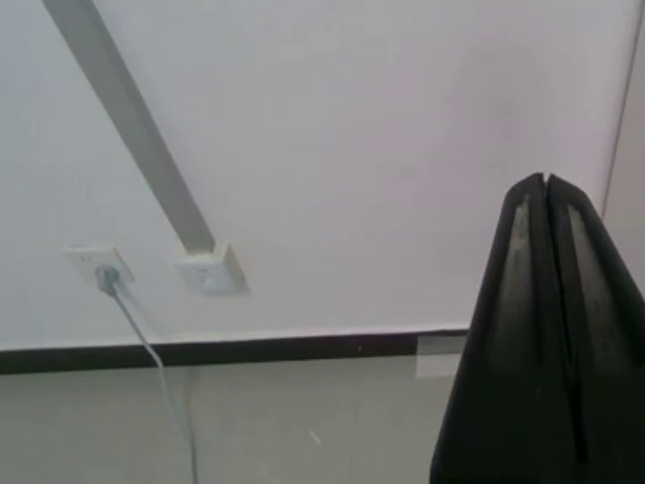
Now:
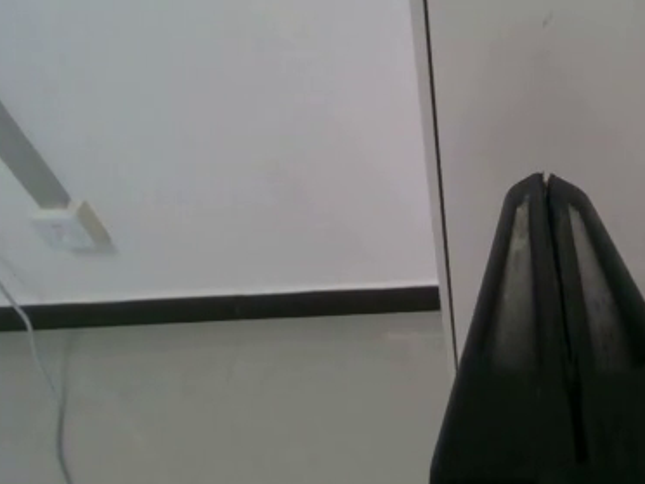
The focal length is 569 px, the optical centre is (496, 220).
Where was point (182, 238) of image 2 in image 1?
[322, 280]
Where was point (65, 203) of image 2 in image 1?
[210, 248]
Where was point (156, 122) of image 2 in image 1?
[322, 169]
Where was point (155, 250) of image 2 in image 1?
[291, 291]
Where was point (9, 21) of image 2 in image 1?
[197, 72]
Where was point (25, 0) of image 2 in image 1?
[217, 52]
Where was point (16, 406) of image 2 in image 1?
[147, 448]
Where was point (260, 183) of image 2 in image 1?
[413, 226]
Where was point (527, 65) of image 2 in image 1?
out of view
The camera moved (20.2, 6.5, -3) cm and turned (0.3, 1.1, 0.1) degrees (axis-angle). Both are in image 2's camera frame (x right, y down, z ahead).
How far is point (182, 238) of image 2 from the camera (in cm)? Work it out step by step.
Match in image 1: (322, 280)
Lens distortion: small
Without the rotation = (322, 280) rotated by (-0.3, -1.1, -0.1) degrees = (310, 284)
Shift in x = 310 − 182 = 128 px
Pixels from centre = 310 − 496 = -186 px
Depth = (focal length × move right − pixels from centre × move ahead) / shift = (569 × 20.2 − (-186) × (-3)) / 128 = (11493.8 − 558) / 128 = 10935.8 / 128 = 85.4 cm
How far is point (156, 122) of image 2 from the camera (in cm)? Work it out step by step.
Match in image 1: (322, 169)
Lens distortion: small
Without the rotation = (322, 169) rotated by (-0.3, -1.1, -0.1) degrees = (310, 172)
Shift in x = 310 − 156 = 154 px
Pixels from centre = 310 − 496 = -186 px
Depth = (focal length × move right − pixels from centre × move ahead) / shift = (569 × 20.2 − (-186) × (-3)) / 154 = (11493.8 − 558) / 154 = 10935.8 / 154 = 71.0 cm
